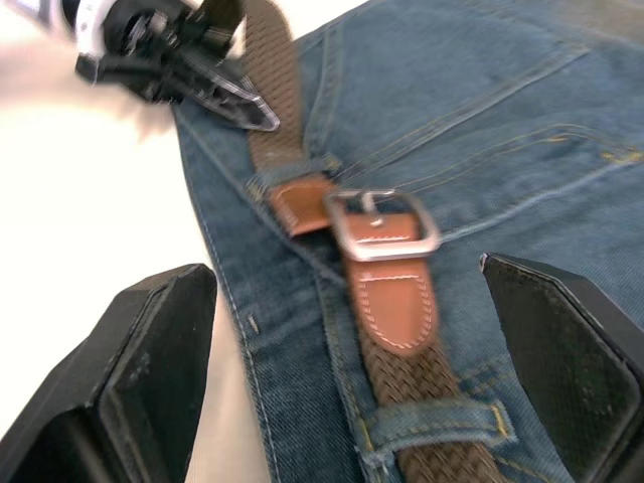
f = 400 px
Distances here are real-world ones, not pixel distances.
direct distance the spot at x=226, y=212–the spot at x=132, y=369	152 millimetres.
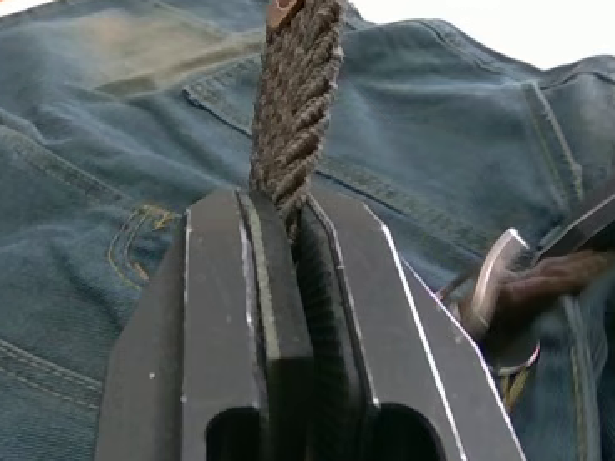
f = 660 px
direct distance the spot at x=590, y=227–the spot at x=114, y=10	392 millimetres.
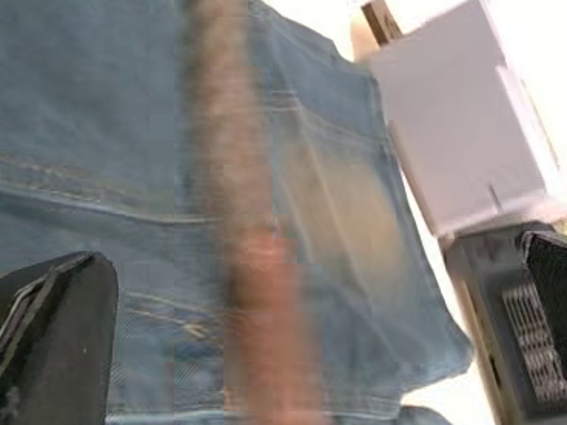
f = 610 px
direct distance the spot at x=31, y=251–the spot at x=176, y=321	61 millimetres.
